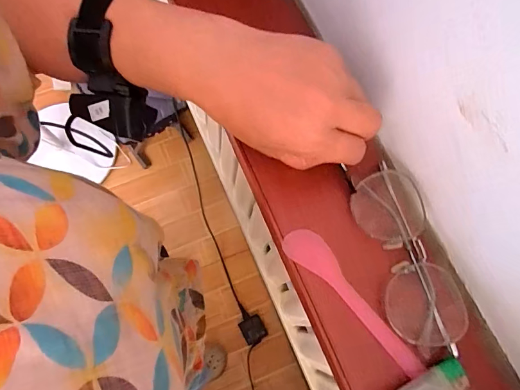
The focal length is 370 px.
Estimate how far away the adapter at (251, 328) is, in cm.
125.9
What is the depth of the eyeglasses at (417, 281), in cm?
26.5
